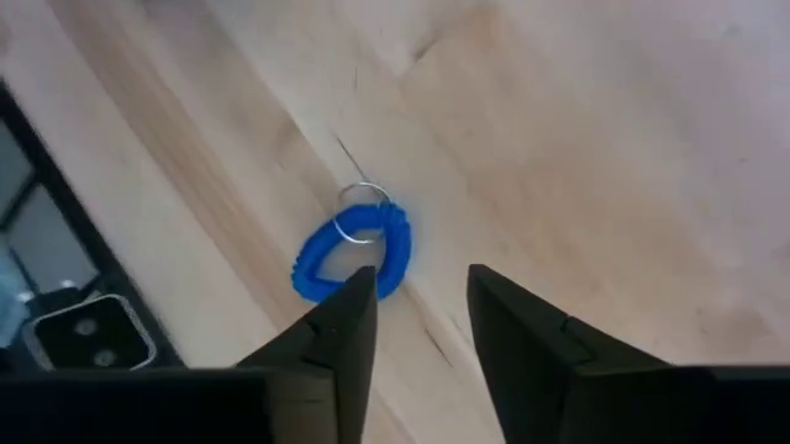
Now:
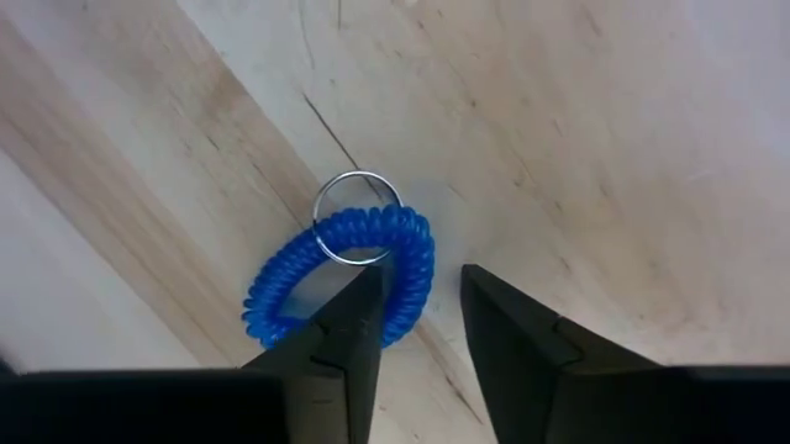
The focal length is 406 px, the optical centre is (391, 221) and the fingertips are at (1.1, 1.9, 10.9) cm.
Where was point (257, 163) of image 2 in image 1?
[304, 177]
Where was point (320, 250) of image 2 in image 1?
[338, 234]
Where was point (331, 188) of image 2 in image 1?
[347, 192]
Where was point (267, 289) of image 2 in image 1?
[307, 258]
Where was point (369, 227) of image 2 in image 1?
[368, 216]
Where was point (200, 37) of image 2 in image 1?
[275, 100]
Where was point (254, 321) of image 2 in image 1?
[299, 280]
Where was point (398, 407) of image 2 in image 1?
[394, 353]
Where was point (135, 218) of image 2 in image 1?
[229, 209]
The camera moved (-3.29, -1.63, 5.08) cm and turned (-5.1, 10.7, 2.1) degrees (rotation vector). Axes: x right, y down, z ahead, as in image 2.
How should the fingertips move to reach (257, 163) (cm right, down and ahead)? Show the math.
Match in image 1: (304, 177)
Lens distortion: small
With the camera's turn undone = (304, 177) rotated by (5.1, -10.7, -2.1) degrees = (216, 141)
Shift in x = 216 − 257 = -41 px
Pixels from centre = 216 − 391 = -175 px
Depth = (focal length × move right − pixels from centre × move ahead) / shift = (406 × (-3.29) − (-175) × 5.08) / (-41) = (-1335.74 − (-889)) / (-41) = -446.74 / (-41) = 10.9 cm
Right of the camera = (x − centre x) × depth / focal length = (257 − 391) × 10.9 / 406 = -3.6 cm
Down from the camera = (y − centre y) × depth / focal length = (163 − 221) × 10.9 / 406 = -1.6 cm
Offset = (right, down, depth) − fingertips = (-3.6, -1.6, 10.9) − (1.1, 1.9, 10.9) = (-4.7, -3.5, 0.0) cm
Would the fingertips close on that exact spot? no
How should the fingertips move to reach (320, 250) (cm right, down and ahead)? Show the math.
Match in image 1: (338, 234)
Lens distortion: small
With the camera's turn undone = (338, 234) rotated by (5.1, -10.7, -2.1) degrees = (258, 201)
Shift in x = 258 − 320 = -62 px
Pixels from centre = 258 − 391 = -133 px
Depth = (focal length × move right − pixels from centre × move ahead) / shift = (406 × (-3.29) − (-133) × 5.08) / (-62) = (-1335.74 − (-675.64)) / (-62) = -660.1 / (-62) = 10.6 cm
Right of the camera = (x − centre x) × depth / focal length = (320 − 391) × 10.6 / 406 = -1.9 cm
Down from the camera = (y − centre y) × depth / focal length = (250 − 221) × 10.6 / 406 = 0.8 cm
Offset = (right, down, depth) − fingertips = (-1.9, 0.8, 10.6) − (1.1, 1.9, 10.9) = (-3.0, -1.1, -0.3) cm
Would the fingertips close on that exact spot? maybe
